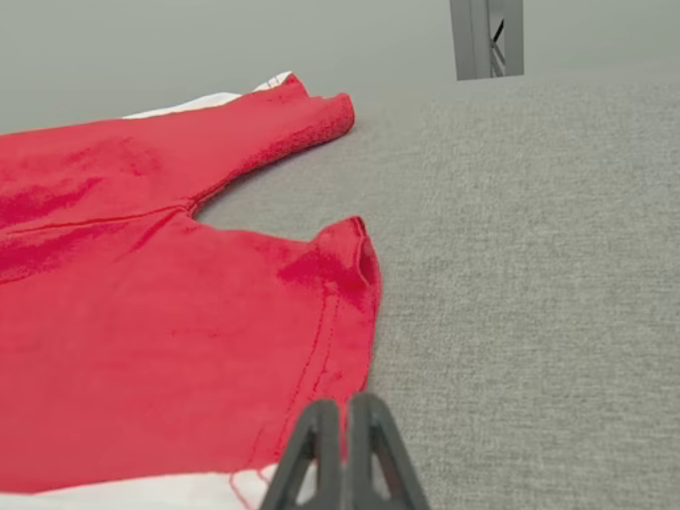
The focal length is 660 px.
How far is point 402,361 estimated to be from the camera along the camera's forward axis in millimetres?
192

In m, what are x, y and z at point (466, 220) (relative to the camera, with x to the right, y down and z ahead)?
(0.046, -0.012, 0.245)

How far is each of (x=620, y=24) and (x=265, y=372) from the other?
542 millimetres

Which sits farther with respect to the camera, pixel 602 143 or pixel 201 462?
pixel 602 143

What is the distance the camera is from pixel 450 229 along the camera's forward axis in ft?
0.796

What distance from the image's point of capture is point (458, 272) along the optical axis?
221 millimetres

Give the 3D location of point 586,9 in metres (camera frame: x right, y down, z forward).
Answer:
(0.216, -0.215, 0.597)

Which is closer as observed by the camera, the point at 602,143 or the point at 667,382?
the point at 667,382

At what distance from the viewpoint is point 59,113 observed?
76.8 cm

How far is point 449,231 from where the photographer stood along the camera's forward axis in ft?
0.796

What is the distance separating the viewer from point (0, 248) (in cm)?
26.2

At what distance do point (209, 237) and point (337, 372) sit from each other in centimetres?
9.6

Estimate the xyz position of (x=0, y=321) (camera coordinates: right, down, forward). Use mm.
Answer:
(-121, 24, 232)

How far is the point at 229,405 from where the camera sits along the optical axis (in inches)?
7.08

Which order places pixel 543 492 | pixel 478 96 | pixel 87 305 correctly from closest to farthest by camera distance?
pixel 543 492 → pixel 87 305 → pixel 478 96

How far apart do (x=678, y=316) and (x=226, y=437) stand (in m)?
0.130

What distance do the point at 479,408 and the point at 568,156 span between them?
5.46 inches

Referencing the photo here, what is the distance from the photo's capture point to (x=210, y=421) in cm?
17.6

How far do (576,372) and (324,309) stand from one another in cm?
7.7

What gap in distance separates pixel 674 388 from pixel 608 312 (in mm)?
32

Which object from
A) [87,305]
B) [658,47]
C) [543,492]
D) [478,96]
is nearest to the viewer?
[543,492]

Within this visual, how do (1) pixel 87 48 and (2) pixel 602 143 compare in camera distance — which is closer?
(2) pixel 602 143

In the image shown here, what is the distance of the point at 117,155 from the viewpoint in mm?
315
